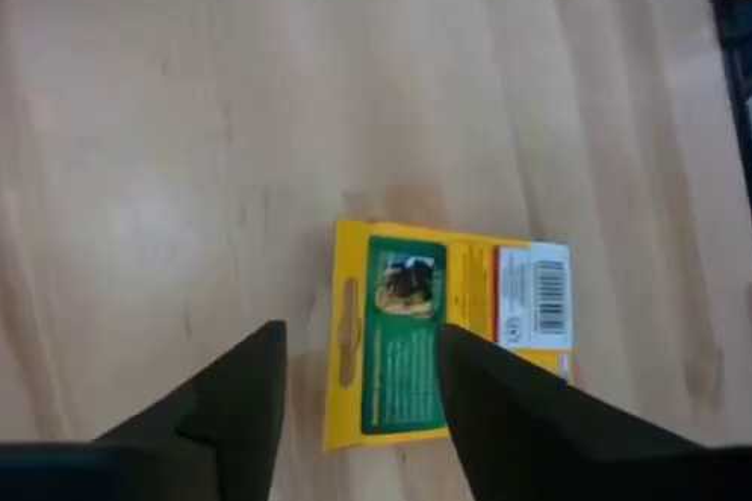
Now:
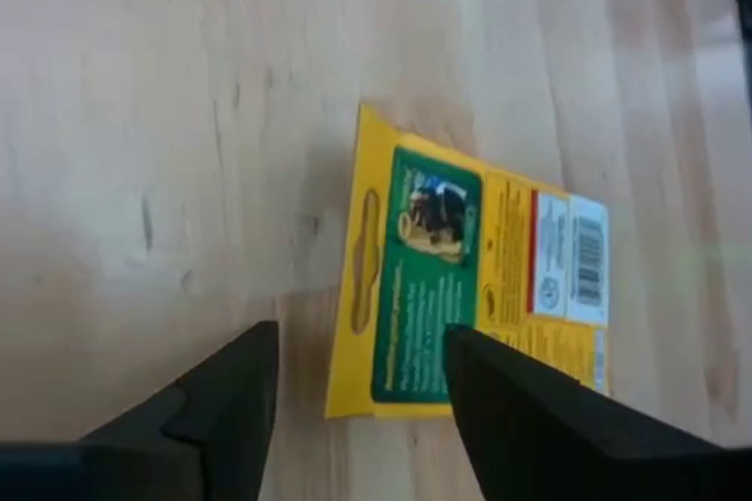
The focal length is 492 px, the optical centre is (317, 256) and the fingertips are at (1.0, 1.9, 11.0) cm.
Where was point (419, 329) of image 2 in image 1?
[397, 376]
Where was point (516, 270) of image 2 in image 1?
[481, 315]
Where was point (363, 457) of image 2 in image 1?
[360, 478]
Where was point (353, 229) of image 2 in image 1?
[337, 310]
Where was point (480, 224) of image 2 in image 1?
[446, 284]
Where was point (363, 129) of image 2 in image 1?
[340, 232]
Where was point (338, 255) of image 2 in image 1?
[327, 329]
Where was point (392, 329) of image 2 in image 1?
[376, 378]
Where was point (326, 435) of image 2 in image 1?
[330, 465]
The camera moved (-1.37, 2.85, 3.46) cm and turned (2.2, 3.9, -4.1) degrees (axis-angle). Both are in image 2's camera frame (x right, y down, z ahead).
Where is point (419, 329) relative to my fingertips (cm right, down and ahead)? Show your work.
Same point in image 1: (397, 376)
Lens distortion: small
Without the rotation = (397, 376) rotated by (-2.2, -3.9, 4.1) degrees = (354, 399)
Shift in y = 399 - 329 = 70 px
Pixels from centre = 399 - 256 = 143 px
Depth = (focal length * move down - pixels from centre * move ahead) / shift = (492 * 2.85 - 143 * 3.46) / 70 = (1402.2 - 494.78) / 70 = 907.42 / 70 = 13.0 cm
Right of the camera = (x - centre x) * depth / focal length = (419 - 317) * 13.0 / 492 = 2.7 cm
Down from the camera = (y - centre y) * depth / focal length = (329 - 256) * 13.0 / 492 = 1.9 cm
From the fingertips = (right, down, depth) - fingertips = (2.7, 1.9, 13.0) - (1.0, 1.9, 11.0) = (1.7, 0.0, 2.0) cm
Between the fingers? no
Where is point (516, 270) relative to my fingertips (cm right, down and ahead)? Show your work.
Same point in image 1: (481, 315)
Lens distortion: small
Without the rotation = (481, 315) rotated by (-2.2, -3.9, 4.1) degrees = (440, 343)
Shift in x = 440 - 516 = -76 px
Pixels from centre = 440 - 317 = 123 px
Depth = (focal length * move right - pixels from centre * move ahead) / shift = (492 * (-1.37) - 123 * 3.46) / (-76) = (-674.04 - 425.58) / (-76) = -1099.62 / (-76) = 14.5 cm
Right of the camera = (x - centre x) * depth / focal length = (516 - 317) * 14.5 / 492 = 5.9 cm
Down from the camera = (y - centre y) * depth / focal length = (270 - 256) * 14.5 / 492 = 0.4 cm
From the fingertips = (right, down, depth) - fingertips = (5.9, 0.4, 14.5) - (1.0, 1.9, 11.0) = (4.9, -1.5, 3.5) cm
Between the fingers? no
